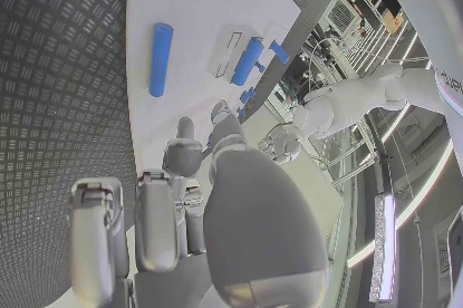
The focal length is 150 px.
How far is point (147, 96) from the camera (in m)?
0.14
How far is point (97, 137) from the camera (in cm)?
12.1
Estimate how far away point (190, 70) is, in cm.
16.2
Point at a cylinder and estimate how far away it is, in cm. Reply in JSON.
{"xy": [160, 59], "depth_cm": 10.1}
